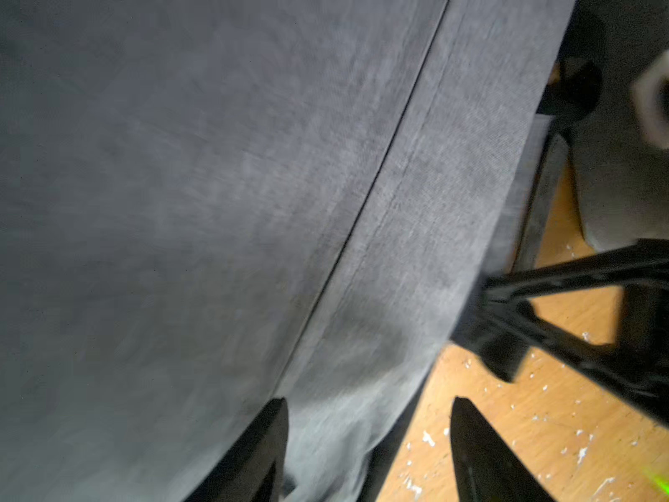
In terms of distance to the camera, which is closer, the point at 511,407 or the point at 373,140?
the point at 373,140

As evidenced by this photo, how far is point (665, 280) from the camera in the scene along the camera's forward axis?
0.097 m

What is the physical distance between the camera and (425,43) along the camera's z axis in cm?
9.8

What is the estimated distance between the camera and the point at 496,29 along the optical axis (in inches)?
3.80

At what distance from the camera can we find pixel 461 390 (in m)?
0.179

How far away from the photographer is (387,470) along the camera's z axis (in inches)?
6.37

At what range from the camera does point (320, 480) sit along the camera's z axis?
147 millimetres

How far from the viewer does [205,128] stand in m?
0.096

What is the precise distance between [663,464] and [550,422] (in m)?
0.155

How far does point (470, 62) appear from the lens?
99 mm

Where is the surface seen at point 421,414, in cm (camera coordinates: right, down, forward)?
(5.5, 9.6, 17.3)

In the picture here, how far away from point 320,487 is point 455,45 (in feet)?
0.649

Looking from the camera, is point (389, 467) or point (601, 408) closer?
point (389, 467)

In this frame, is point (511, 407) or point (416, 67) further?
point (511, 407)

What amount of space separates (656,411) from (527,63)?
13.3 cm

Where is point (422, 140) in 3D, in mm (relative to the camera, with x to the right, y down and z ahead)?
(33, -38, 102)

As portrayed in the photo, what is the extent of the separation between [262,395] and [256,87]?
0.122 meters

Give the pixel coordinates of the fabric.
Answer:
[169, 217]
